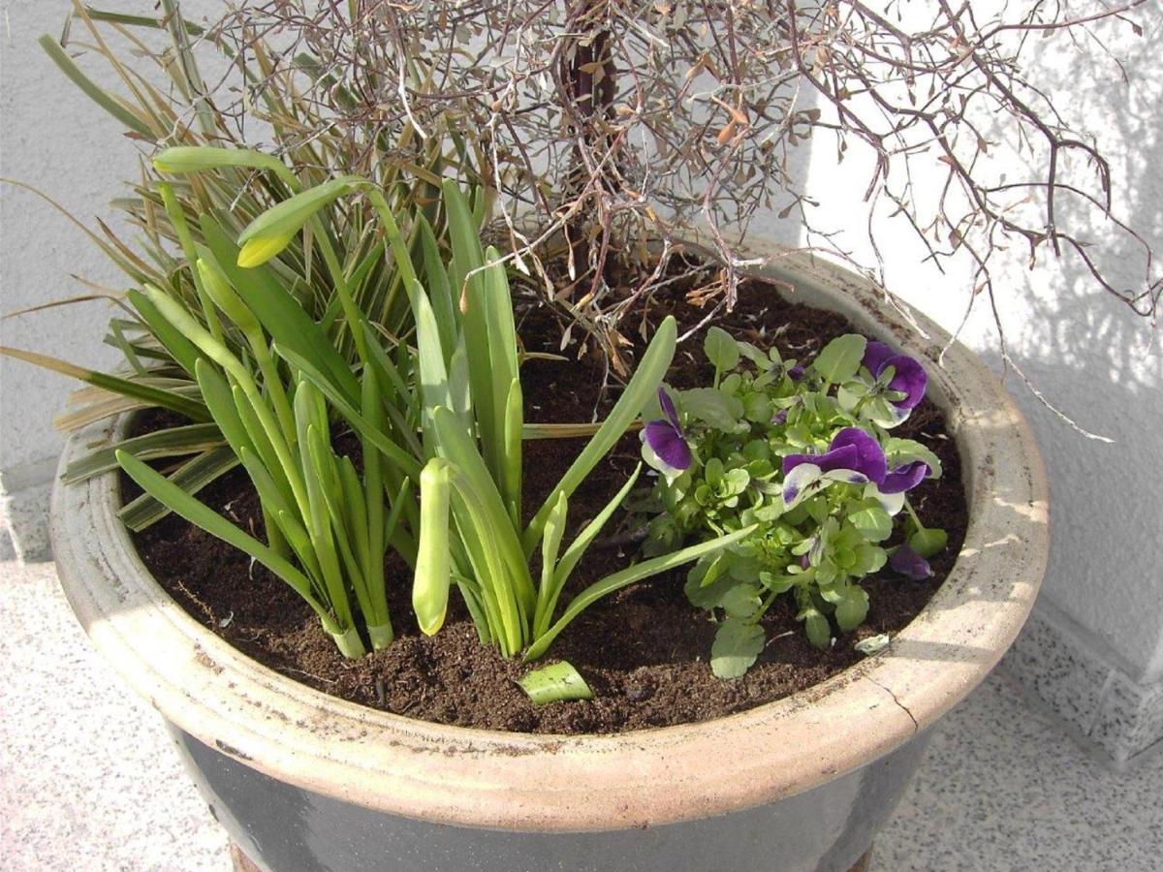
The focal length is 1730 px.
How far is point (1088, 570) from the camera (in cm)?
92.1
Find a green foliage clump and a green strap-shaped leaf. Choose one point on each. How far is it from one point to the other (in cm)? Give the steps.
Green foliage clump: pixel (792, 484), depth ≈ 68.3 cm
Green strap-shaped leaf: pixel (614, 420), depth ≈ 67.0 cm
Difference in the image plane ≈ 7.5 cm
Depth difference = 68.3 - 67.0 = 1.3 cm
Total distance = √(difference in the image plane² + depth difference²) = √(7.5² + 1.3²) = 7.6 cm
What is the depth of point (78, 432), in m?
0.80
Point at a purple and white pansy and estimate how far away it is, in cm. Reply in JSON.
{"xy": [851, 469], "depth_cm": 69.2}
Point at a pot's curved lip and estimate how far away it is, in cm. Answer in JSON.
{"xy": [597, 763], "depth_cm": 62.6}
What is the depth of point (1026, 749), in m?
0.95
